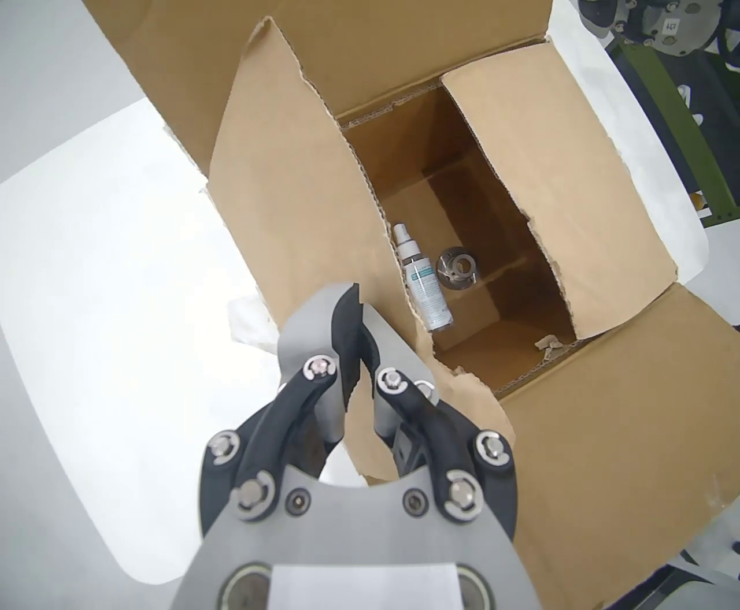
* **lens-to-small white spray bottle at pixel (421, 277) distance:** 33 cm
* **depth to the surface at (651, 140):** 40 cm
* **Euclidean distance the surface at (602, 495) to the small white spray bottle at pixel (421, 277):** 24 cm
